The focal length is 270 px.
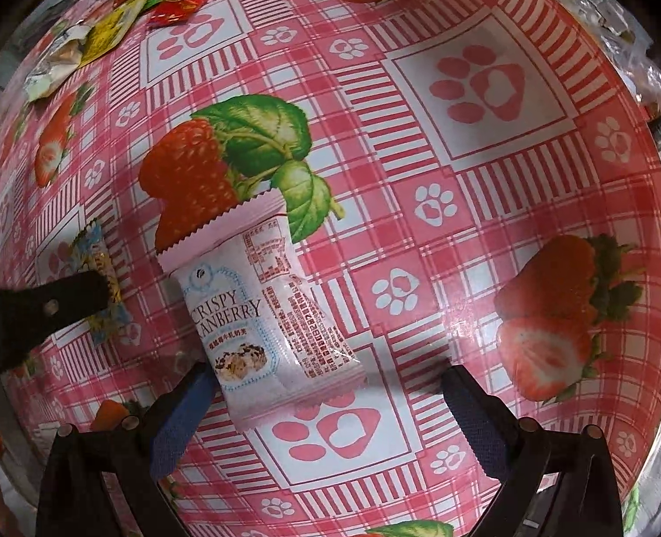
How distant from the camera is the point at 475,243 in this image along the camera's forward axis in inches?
5.07

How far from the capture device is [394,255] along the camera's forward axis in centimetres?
12.9

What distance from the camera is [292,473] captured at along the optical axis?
13.2 cm

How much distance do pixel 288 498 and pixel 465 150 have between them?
245mm

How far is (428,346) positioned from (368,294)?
0.042 m

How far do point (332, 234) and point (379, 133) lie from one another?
0.060 m

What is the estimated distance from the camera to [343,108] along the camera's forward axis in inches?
5.06

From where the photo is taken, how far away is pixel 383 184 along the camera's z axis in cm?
12.9

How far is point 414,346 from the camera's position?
0.130 m

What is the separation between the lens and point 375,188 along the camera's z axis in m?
0.129

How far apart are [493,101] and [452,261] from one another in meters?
0.114

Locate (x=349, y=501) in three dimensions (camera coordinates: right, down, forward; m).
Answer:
(0.013, 0.155, 0.131)

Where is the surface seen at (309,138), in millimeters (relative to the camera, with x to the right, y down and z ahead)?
(-11, -67, 129)

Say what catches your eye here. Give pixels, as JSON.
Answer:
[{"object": "candy packet", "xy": [102, 268]}]

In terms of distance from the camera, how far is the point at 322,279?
13.0cm
